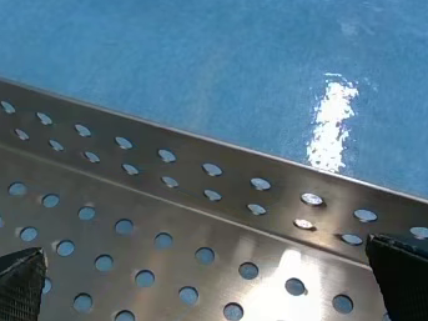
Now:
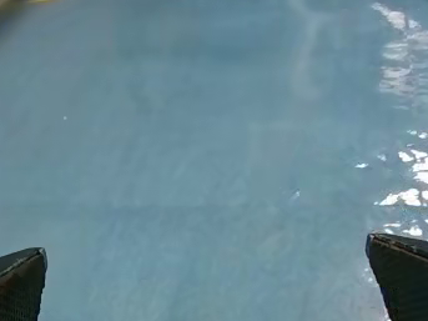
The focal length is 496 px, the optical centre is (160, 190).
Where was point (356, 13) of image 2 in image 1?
out of view
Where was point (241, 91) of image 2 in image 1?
out of view
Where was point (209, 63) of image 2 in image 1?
out of view
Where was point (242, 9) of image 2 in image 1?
out of view
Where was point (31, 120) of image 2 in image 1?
out of view
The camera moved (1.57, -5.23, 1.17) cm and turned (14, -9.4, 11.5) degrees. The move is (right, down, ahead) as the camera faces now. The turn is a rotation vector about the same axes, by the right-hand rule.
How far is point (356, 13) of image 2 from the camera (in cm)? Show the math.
In image 1: out of view, so can't triangulate
Depth: about 35.8 cm
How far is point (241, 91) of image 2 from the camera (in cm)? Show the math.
In image 1: out of view, so can't triangulate
Depth: about 33.7 cm
